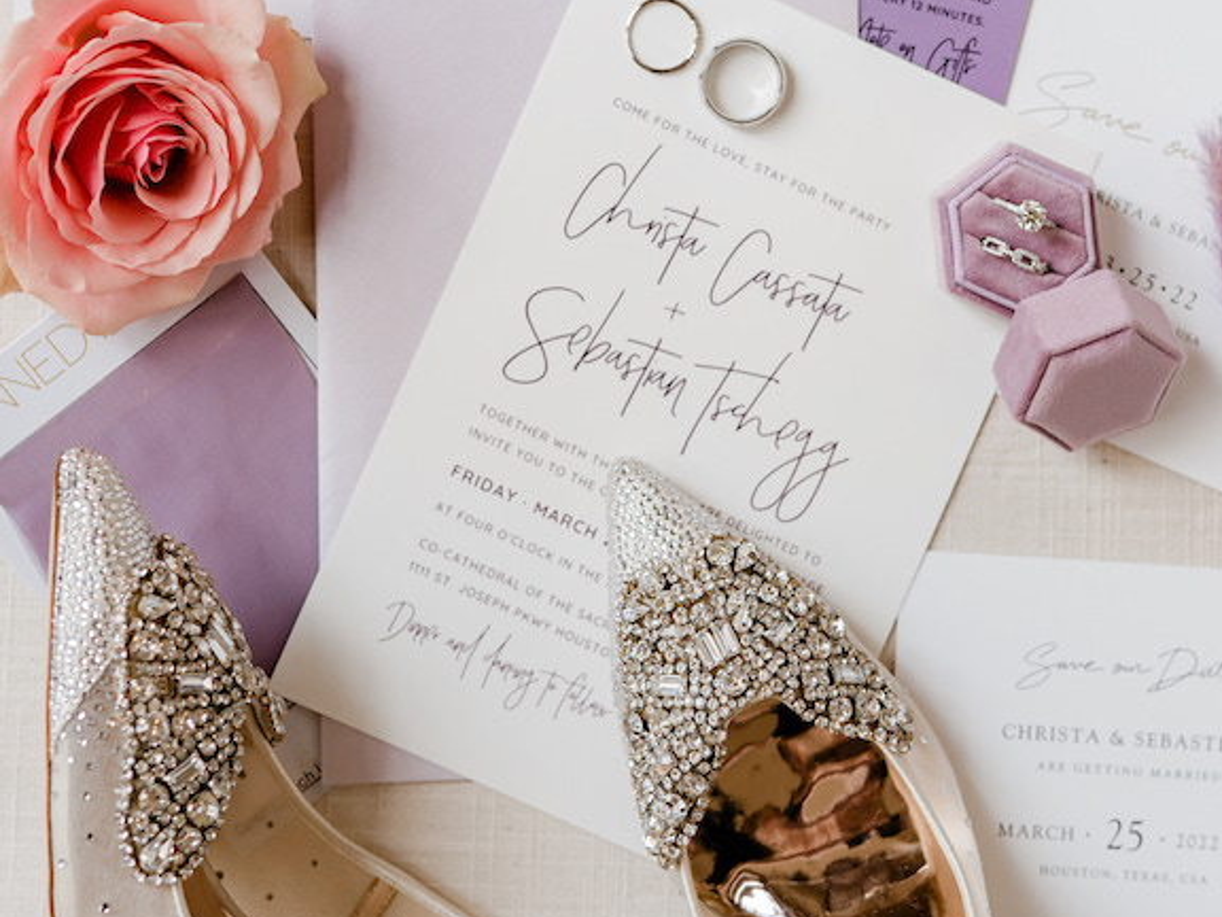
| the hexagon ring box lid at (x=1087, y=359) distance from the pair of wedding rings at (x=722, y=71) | 102 mm. |
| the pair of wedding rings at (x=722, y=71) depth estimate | 393 mm. |
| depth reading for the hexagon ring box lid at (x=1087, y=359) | 369 mm. |
